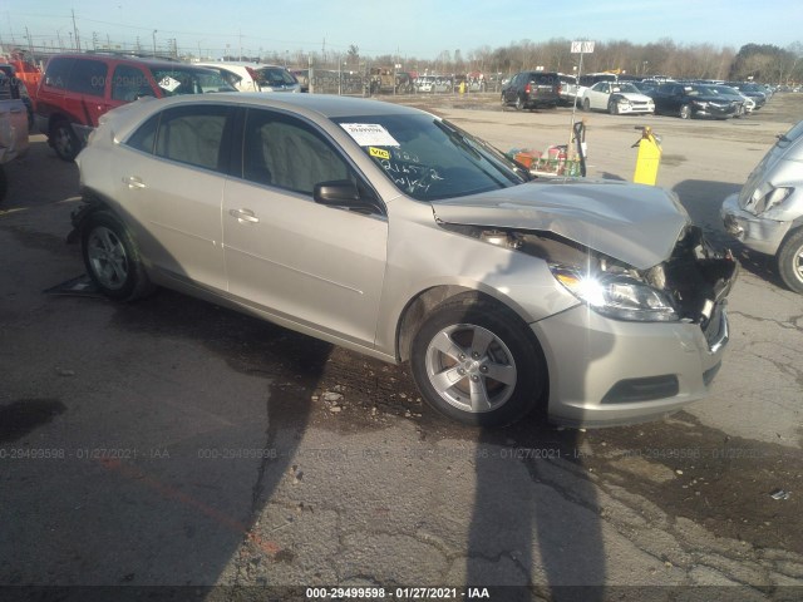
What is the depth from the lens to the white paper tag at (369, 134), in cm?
378.7
